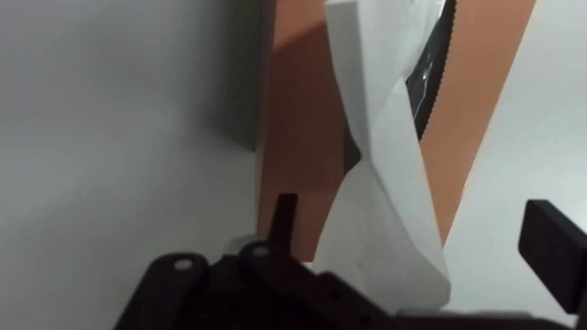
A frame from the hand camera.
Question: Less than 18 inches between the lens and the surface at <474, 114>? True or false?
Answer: True.

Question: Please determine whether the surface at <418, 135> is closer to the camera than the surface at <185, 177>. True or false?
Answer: True.

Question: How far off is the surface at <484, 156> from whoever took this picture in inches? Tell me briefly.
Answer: Roughly 15 inches.

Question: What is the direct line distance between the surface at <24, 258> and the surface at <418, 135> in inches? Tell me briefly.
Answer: Somewhere around 14 inches.

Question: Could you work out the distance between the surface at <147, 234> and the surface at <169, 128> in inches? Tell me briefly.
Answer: ~4 inches

